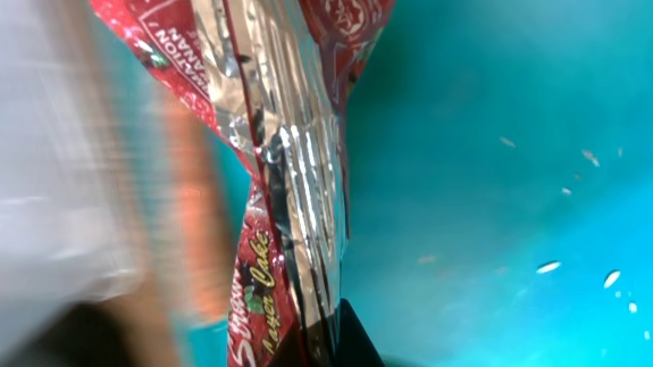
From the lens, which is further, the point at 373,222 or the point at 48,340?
the point at 48,340

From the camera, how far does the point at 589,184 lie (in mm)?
123

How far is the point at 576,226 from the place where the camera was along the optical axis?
129mm

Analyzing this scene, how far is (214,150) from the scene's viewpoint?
0.160 meters

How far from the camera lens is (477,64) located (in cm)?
12.1

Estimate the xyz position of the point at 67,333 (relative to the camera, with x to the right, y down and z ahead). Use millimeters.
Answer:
(-141, 81, 199)

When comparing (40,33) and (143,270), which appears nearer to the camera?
(40,33)

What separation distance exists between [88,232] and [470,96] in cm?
20.1

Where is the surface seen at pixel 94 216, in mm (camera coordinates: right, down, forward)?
(-122, 17, 193)

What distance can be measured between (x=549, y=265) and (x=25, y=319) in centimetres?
31.4

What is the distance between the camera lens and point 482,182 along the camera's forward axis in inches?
5.25

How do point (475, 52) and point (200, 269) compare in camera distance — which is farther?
point (200, 269)

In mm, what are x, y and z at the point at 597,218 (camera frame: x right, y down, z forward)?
(94, 12, 126)

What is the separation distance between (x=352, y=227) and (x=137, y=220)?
114mm

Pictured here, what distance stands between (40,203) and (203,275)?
0.340 feet

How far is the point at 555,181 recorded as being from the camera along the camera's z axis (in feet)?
0.414

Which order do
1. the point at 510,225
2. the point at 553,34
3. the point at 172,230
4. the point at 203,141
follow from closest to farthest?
the point at 553,34, the point at 510,225, the point at 203,141, the point at 172,230

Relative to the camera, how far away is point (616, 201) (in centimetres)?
12.3

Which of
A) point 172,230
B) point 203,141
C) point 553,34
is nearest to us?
point 553,34

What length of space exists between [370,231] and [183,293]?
11.4cm

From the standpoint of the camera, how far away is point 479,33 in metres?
0.118

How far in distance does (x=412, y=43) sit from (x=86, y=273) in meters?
0.214

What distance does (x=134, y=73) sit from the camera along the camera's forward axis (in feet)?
0.519
